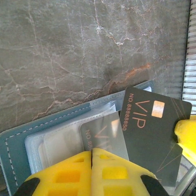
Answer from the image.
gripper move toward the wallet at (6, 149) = 4 centimeters to the left, then 2 centimeters up, then 1 centimeter back.
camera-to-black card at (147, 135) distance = 11 centimeters.
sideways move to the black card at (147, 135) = 4 centimeters to the right.
